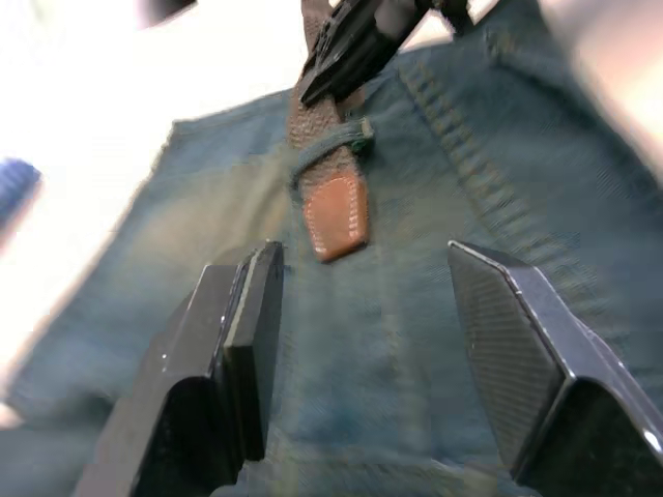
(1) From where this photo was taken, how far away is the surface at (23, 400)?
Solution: 27.0 cm.
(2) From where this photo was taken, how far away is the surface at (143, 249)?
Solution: 29.5 cm.
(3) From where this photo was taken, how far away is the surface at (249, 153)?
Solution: 27.9 cm.
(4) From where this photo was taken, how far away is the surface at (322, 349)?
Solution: 15.4 cm.
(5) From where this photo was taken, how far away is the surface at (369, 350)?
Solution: 14.3 cm.
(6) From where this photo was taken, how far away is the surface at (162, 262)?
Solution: 26.6 cm.
